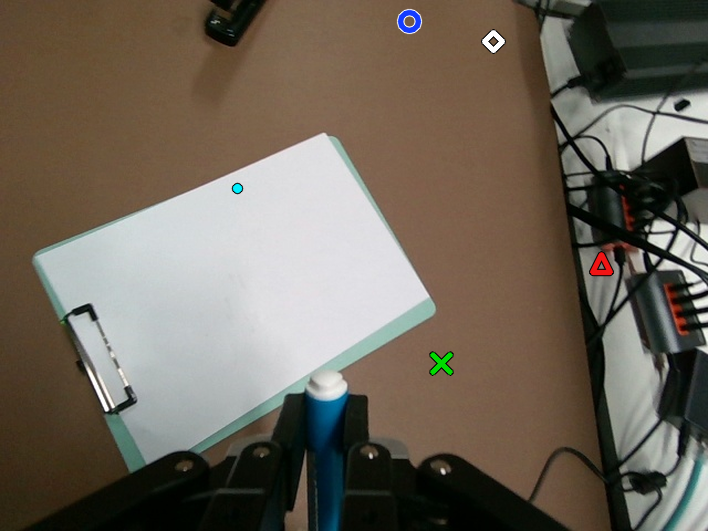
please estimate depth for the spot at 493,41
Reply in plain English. Somewhere near 55.7 centimeters.
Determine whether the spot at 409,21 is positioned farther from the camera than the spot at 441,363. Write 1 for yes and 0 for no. 1
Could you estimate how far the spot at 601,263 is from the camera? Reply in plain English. Roughly 51.0 centimeters.
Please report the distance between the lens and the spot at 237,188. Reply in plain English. Approximately 42.8 centimeters.
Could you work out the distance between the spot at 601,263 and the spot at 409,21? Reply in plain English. Estimated: 38.1 centimeters.
